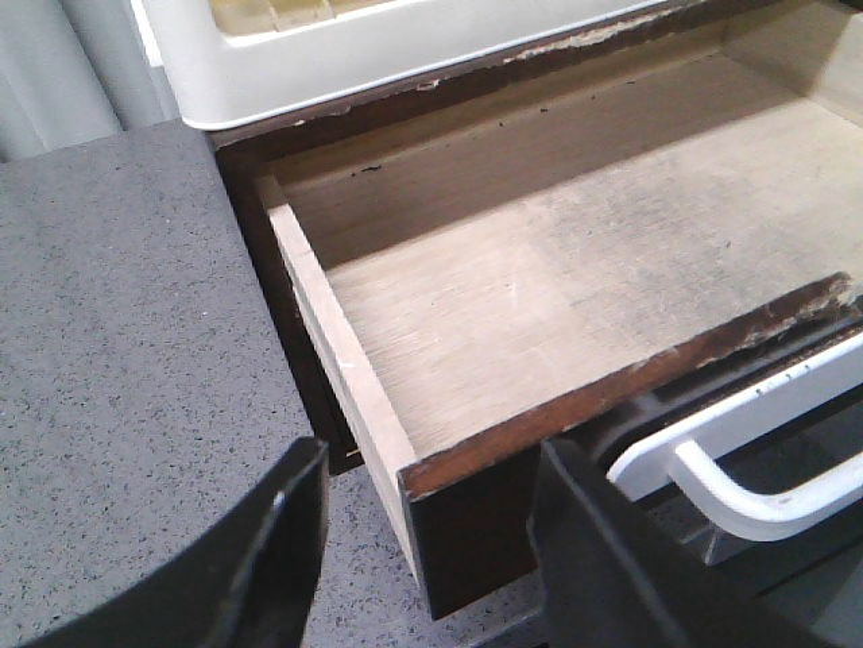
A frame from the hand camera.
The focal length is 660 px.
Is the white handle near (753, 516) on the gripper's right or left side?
right

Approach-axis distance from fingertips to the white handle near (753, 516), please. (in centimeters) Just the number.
4.4

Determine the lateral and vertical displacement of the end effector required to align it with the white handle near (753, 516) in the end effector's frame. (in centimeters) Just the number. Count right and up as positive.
[8.4, -4.2]

